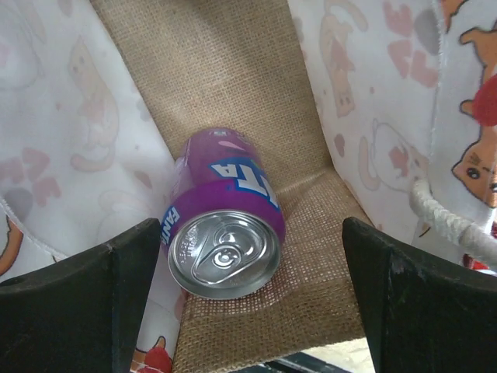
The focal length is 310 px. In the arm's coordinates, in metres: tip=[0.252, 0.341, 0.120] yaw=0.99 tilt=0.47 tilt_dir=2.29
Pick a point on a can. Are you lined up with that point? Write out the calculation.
Can: pixel (225, 233)
Where the gripper would land: (251, 222)
Gap right in the picture ≈ -0.013 m
Gap up in the picture ≈ 0.001 m
Picture right, in the arm's axes = (cos(yaw), sin(yaw)) = (cos(0.99), sin(0.99)) = (0.549, 0.836)
Picture up, in the arm's axes = (-sin(yaw), cos(yaw)) = (-0.836, 0.549)
Move = gap right × picture right + gap up × picture up = -0.013 × (0.549, 0.836) + 0.001 × (-0.836, 0.549) = (-0.008, -0.010) m
Goal = tip + move = (0.252, 0.341) + (-0.008, -0.010) = (0.244, 0.331) m
Length of the move = √((-0.008)² + (-0.010)²) = 0.013 m
Lined up (within 0.02 m)? 0.013 < 0.02, so yes
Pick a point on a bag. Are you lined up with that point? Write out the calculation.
Bag: pixel (233, 85)
Where the gripper would land: (251, 222)
Gap right in the picture ≈ 0.001 m
Gap up in the picture ≈ 0.053 m
Picture right, in the arm's axes = (cos(yaw), sin(yaw)) = (cos(0.99), sin(0.99)) = (0.549, 0.836)
Picture up, in the arm's axes = (-sin(yaw), cos(yaw)) = (-0.836, 0.549)
Move = gap right × picture right + gap up × picture up = 0.001 × (0.549, 0.836) + 0.053 × (-0.836, 0.549) = (-0.044, 0.030) m
Goal = tip + move = (0.252, 0.341) + (-0.044, 0.030) = (0.208, 0.371) m
Length of the move = √((-0.044)² + 0.030²) = 0.053 m
Lined up (within 0.02 m)? 0.053 ≥ 0.02, so no
